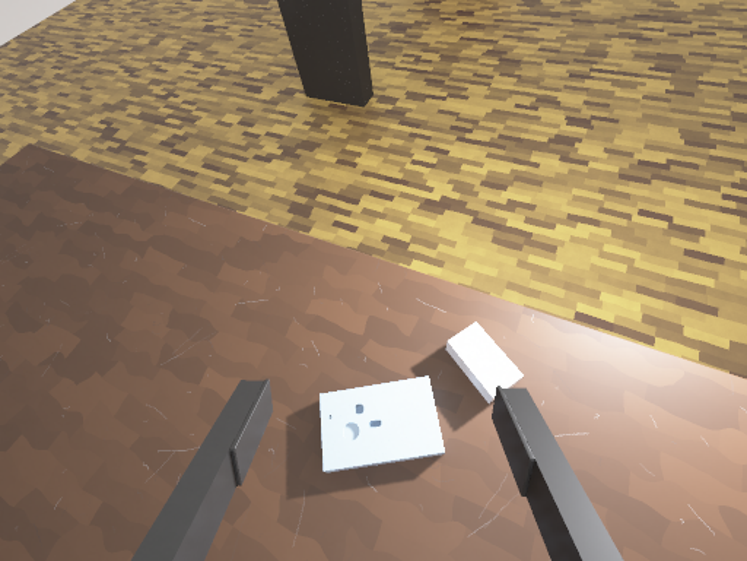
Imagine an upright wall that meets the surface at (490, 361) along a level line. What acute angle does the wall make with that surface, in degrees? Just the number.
90
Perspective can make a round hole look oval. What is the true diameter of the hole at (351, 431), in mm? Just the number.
17
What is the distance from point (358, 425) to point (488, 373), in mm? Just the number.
142
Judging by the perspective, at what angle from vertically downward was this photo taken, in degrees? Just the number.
31
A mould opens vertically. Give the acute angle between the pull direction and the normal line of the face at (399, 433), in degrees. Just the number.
0
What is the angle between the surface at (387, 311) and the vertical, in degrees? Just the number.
90
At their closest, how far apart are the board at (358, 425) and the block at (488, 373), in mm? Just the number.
37
